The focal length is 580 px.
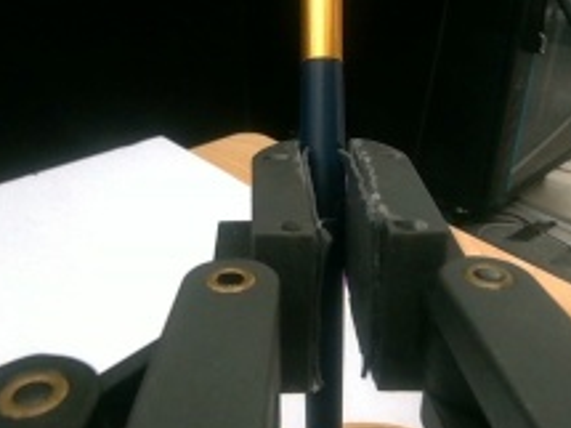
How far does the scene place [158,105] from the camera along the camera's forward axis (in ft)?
4.214

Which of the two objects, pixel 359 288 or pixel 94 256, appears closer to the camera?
pixel 359 288

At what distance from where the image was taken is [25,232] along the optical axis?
40.9 centimetres

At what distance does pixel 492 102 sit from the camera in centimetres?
136.2

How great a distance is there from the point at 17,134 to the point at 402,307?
1144 millimetres

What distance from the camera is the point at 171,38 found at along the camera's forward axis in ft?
4.089

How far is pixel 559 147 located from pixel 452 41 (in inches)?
32.06

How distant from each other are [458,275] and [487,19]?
1.337 m

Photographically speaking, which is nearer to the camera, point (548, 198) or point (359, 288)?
point (359, 288)

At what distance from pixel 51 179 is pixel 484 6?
1082 millimetres

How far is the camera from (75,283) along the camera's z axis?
0.360 meters

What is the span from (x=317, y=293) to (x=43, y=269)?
33.6 centimetres

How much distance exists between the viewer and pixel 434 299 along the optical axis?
74 mm

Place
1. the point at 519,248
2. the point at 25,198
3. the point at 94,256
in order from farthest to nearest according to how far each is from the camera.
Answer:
the point at 519,248, the point at 25,198, the point at 94,256

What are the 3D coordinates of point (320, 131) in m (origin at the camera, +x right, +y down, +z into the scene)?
(0.006, -0.013, 0.093)

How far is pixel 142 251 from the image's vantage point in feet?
1.279

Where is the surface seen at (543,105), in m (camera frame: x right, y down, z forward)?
(0.735, -0.311, 1.643)

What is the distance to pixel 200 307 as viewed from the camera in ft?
0.222

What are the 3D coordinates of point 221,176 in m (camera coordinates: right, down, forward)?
(-0.053, -0.031, 0.480)

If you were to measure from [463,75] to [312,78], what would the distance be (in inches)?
52.61

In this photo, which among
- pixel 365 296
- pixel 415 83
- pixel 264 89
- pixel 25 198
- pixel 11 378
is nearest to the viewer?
pixel 11 378

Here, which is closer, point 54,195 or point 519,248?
point 54,195

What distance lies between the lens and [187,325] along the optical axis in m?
0.065
